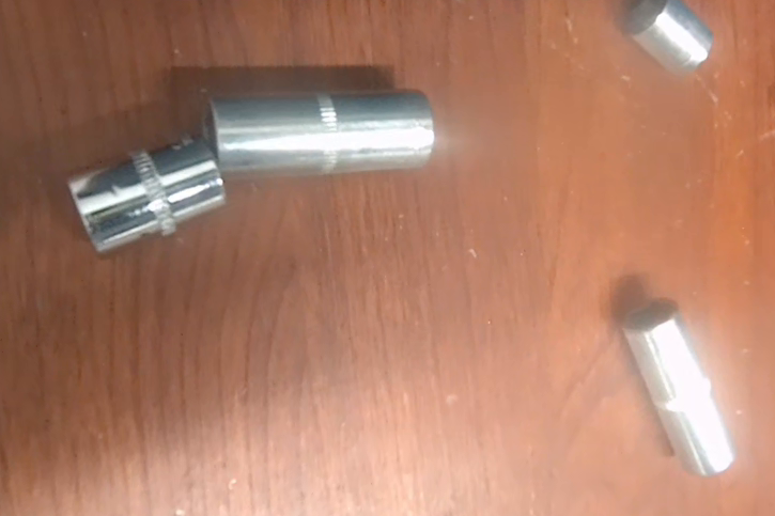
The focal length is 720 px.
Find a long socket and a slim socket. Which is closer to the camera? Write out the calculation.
Long socket: pixel (322, 133), depth ≈ 14.9 cm
Slim socket: pixel (675, 386), depth ≈ 20.3 cm
Comparison: 14.9 < 20.3
Closer: long socket
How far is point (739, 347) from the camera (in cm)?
23.1
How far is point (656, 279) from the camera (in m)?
0.214
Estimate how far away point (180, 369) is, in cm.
15.4
